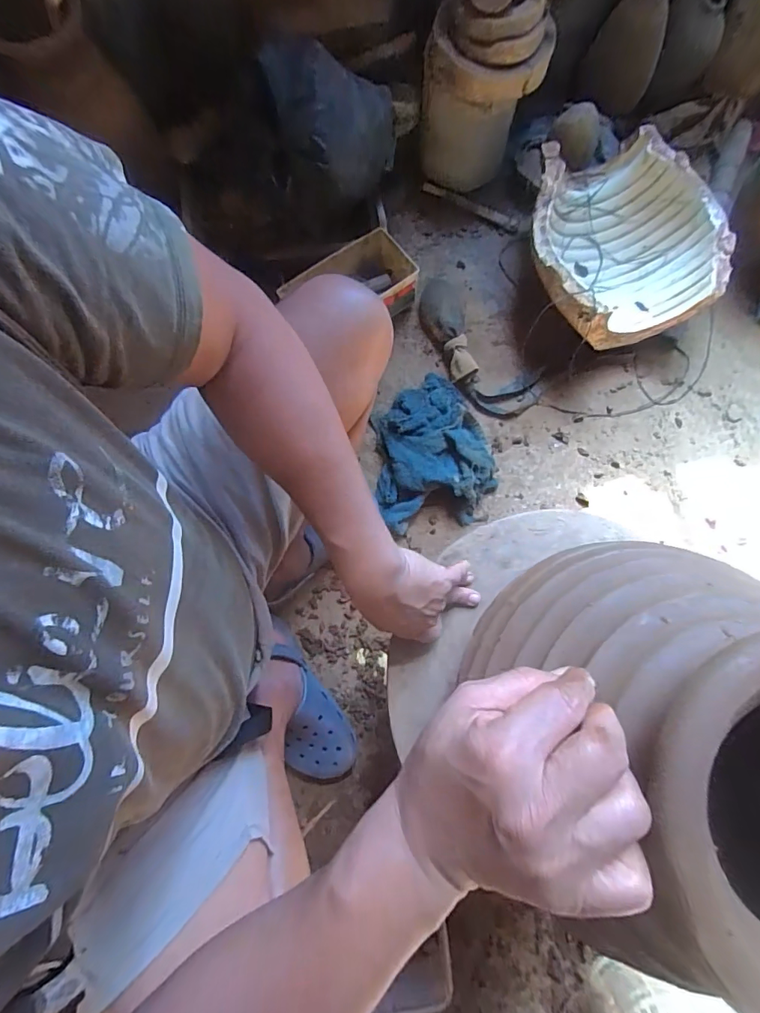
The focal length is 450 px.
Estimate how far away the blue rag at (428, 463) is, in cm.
80.6
